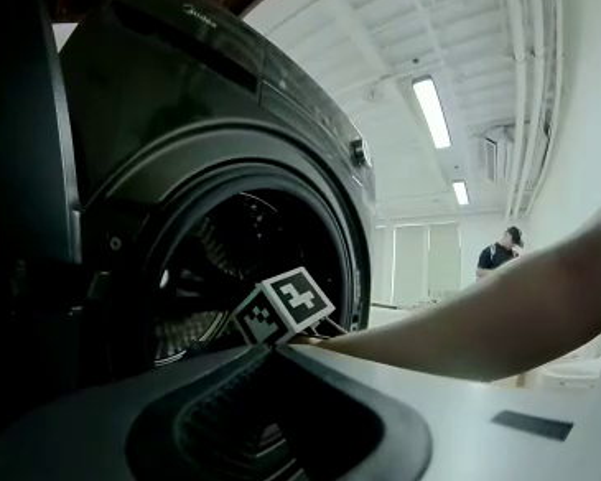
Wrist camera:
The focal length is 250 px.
Q: Out of the point at (363, 277) and the point at (475, 247), which one is the farther away?
A: The point at (475, 247).
Q: Is the point at (73, 53) nearer to the camera than the point at (397, 284), or the other way round?
A: The point at (73, 53).
Q: Given the point at (312, 322) and the point at (267, 17), return the one farther from the camera.
A: The point at (267, 17).
Q: How far is the point at (307, 294) from me, looking through this camera (centimeters)?
A: 28 cm.
Q: In the actual world, the point at (475, 247) is how far from the point at (363, 277) (centimeters)?
A: 595 cm.
